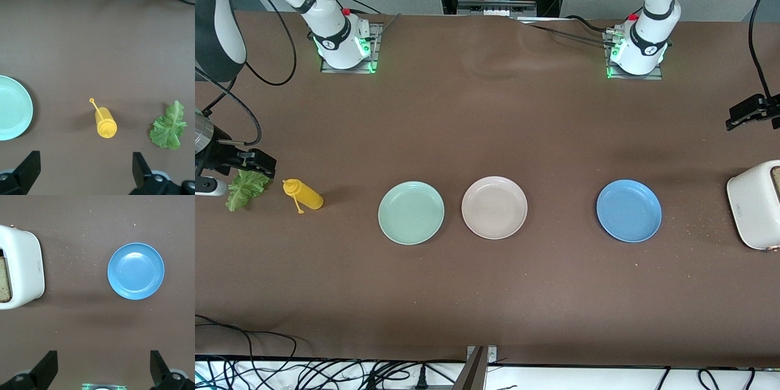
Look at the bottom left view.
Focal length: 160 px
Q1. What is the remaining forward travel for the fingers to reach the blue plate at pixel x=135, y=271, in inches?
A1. approximately 16.2 inches

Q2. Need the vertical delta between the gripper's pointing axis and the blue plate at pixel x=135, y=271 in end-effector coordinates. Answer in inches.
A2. up 4.3 inches

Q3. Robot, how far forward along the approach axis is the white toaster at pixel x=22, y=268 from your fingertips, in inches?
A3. approximately 10.5 inches

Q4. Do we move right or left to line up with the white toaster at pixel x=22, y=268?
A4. left

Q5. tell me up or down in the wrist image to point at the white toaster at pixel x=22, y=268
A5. up

